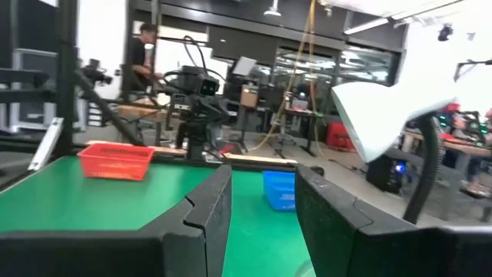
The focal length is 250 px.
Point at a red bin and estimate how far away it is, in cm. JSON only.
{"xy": [118, 161], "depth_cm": 56.9}
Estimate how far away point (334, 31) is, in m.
4.815
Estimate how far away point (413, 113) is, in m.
0.347
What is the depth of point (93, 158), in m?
0.555
